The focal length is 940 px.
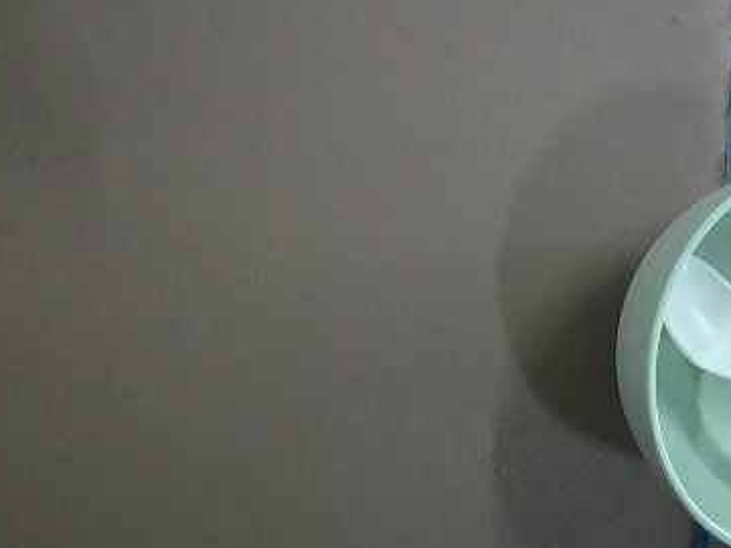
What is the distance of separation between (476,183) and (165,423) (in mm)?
129

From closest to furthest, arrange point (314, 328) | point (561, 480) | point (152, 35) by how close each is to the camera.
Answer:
point (152, 35)
point (314, 328)
point (561, 480)

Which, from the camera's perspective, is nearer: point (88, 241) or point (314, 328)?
point (88, 241)

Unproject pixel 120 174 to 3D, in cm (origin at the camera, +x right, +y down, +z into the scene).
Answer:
(-7.4, -3.0, 29.1)

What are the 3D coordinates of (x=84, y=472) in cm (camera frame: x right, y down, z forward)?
(-8.6, 6.0, 29.8)

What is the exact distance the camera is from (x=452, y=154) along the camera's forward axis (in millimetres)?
319

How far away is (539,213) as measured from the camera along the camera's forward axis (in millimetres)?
331

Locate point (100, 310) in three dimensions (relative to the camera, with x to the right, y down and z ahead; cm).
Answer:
(-8.0, 1.1, 29.4)

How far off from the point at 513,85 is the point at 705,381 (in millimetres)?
132

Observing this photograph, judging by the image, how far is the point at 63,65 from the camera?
0.929ft

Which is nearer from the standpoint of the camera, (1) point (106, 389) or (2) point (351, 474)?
(1) point (106, 389)

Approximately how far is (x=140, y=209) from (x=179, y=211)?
0.038ft

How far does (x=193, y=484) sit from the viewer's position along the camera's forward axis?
30.8 centimetres

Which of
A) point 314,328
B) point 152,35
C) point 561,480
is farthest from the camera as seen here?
point 561,480

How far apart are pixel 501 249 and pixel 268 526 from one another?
4.78 inches

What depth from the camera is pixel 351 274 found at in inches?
12.38

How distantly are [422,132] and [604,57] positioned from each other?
75mm

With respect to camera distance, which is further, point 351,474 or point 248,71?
point 351,474

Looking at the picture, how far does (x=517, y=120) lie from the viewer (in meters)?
0.324

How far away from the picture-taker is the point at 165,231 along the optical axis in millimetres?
296

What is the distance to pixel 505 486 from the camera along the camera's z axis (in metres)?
0.338

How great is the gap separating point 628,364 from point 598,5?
0.421ft

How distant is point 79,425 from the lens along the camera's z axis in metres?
0.296
